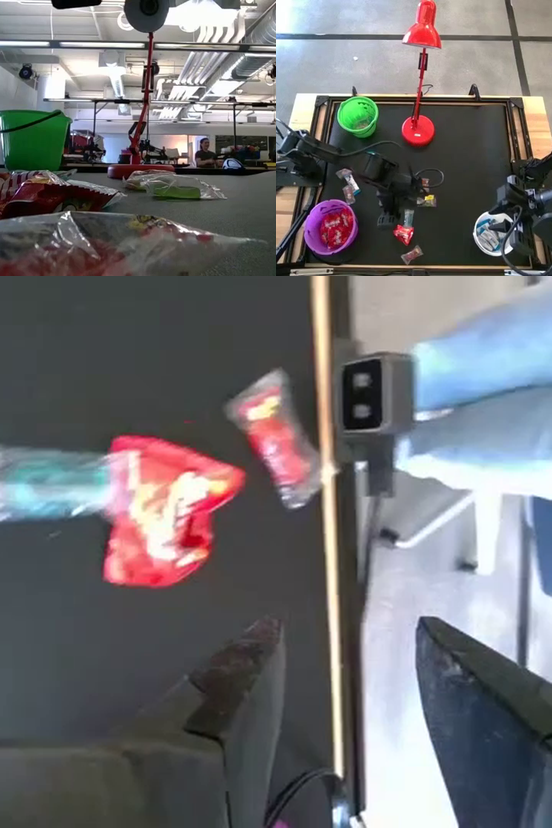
Robot self-check: advance 20 cm in gripper direction; still short of the red candy at pixel [161, 506]?
A: No
B: Yes
A
With a tolerance of 4.8 cm, is the gripper pointed at the red candy at pixel [161, 506]?
A: No
B: Yes
A
